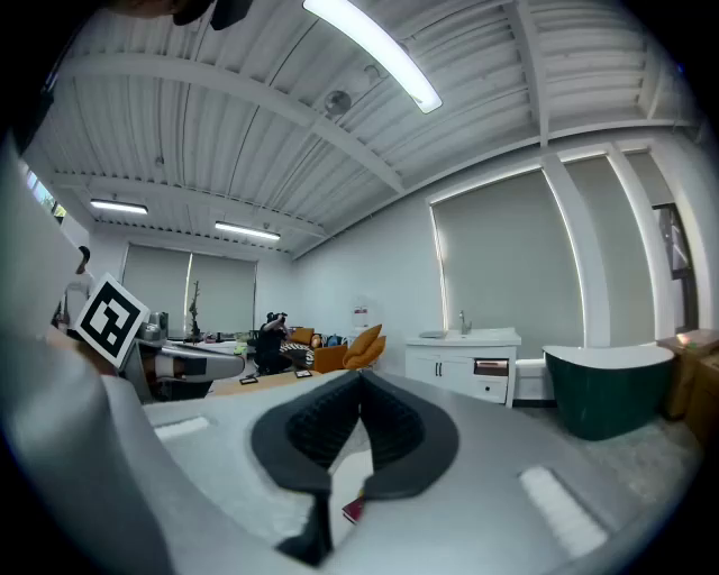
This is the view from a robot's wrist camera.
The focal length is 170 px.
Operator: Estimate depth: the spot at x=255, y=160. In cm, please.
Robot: Approximately 154.8 centimeters.
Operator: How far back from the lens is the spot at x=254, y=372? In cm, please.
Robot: It's roughly 262.6 centimeters from the lens.
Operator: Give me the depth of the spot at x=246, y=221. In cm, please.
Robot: Looks like 285.3 centimeters.
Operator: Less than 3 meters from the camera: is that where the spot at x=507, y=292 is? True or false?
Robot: True.
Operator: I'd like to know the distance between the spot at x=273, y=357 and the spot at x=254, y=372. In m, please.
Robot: 0.728 meters
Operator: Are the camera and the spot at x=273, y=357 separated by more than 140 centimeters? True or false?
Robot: True.
